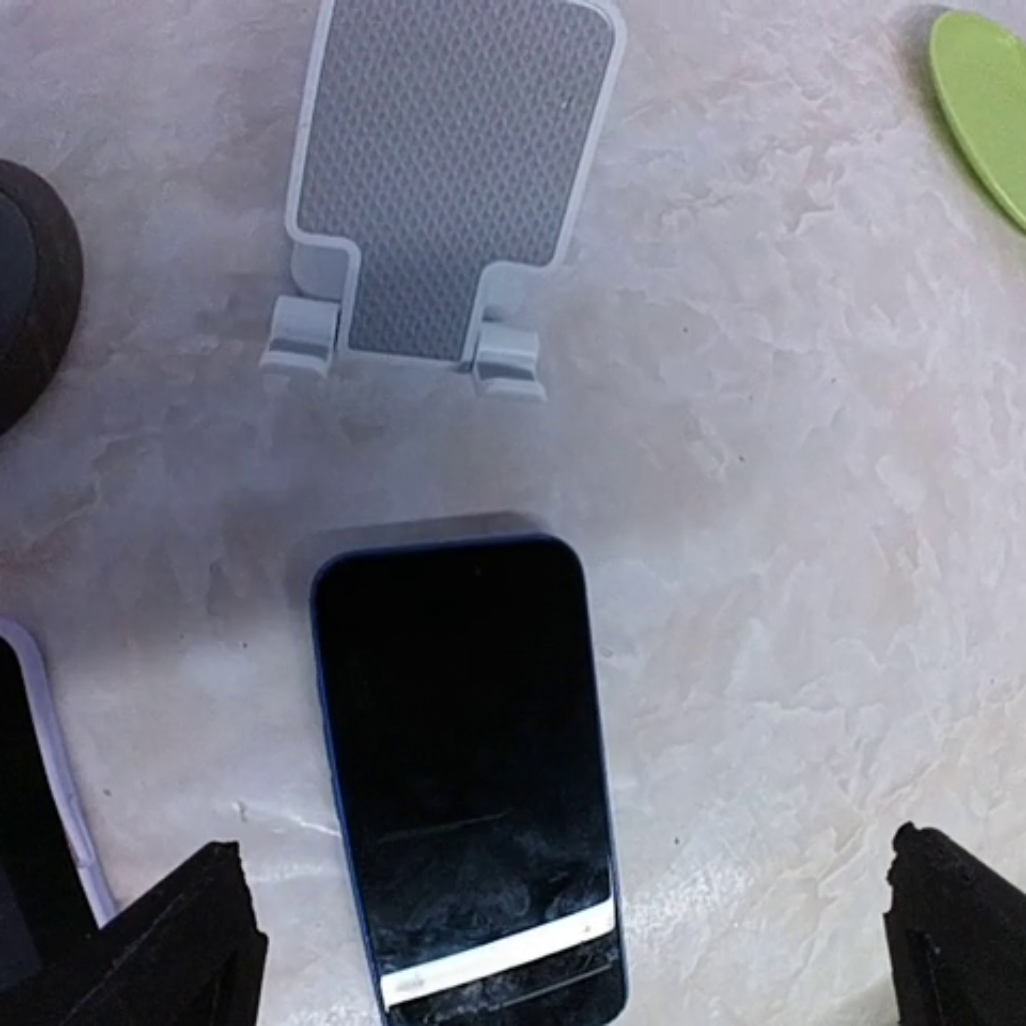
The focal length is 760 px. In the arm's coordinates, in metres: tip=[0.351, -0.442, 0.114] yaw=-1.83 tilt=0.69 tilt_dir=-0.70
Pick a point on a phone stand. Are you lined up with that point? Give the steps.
Phone stand: at (454, 116)
Where the gripper would land if it went straight down: (445, 771)
Offset right in the image ≈ -0.010 m
Offset up in the image ≈ 0.142 m
Image right, in the arm's axes = (cos(yaw), sin(yaw)) = (cos(-1.83), sin(-1.83)) = (-0.256, -0.967)
Image up, in the arm's axes = (-sin(yaw), cos(yaw)) = (0.967, -0.256)
Move = offset right × image right + offset up × image up = -0.010 × (-0.256, -0.967) + 0.142 × (0.967, -0.256) = (0.140, -0.027) m
Goal = tip + move = (0.351, -0.442) + (0.140, -0.027) = (0.491, -0.469) m
Distance to move = √(0.140² + (-0.027)²) = 0.143 m
Lined up (within 0.02 m)? 0.143 ≥ 0.02, so no
